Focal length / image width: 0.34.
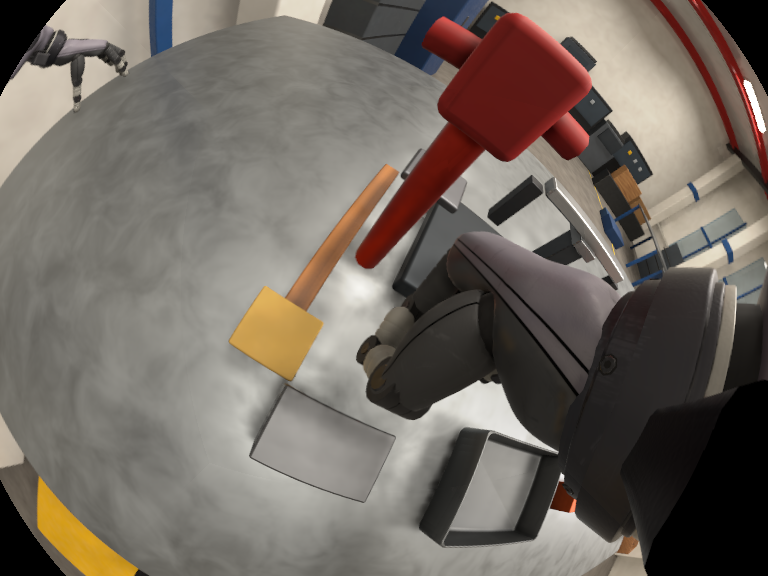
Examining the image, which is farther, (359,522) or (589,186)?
(589,186)

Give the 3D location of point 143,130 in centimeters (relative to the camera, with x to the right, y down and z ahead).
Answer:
(-33.6, -22.0, 19.9)

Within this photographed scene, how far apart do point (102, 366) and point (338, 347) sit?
0.238 m

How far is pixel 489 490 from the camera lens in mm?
227

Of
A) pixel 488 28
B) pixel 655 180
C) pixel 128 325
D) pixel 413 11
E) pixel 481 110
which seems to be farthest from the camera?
pixel 655 180

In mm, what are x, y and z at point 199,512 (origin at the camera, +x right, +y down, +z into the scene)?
(-160, 194, 121)

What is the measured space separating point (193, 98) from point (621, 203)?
7.768 metres

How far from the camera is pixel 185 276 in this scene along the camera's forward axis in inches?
7.42

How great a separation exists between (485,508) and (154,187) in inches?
21.23

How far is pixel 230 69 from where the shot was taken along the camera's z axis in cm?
29.1

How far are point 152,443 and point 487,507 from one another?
0.363m

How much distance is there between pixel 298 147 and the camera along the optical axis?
0.285 metres

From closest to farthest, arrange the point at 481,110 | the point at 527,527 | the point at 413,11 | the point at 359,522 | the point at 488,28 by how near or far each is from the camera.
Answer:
the point at 481,110 → the point at 359,522 → the point at 527,527 → the point at 413,11 → the point at 488,28

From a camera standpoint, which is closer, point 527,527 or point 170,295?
point 170,295

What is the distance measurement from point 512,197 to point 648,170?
8441mm

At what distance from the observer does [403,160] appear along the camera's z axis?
35.0cm

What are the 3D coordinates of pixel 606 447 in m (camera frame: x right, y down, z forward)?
(0.035, 0.025, 0.024)

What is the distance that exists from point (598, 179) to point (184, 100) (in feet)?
24.021

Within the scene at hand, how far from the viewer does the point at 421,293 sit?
0.134 meters

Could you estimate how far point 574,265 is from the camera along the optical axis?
1.583 ft

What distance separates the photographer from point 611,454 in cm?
2.3

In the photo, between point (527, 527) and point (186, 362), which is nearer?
point (186, 362)

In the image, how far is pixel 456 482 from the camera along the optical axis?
194 millimetres
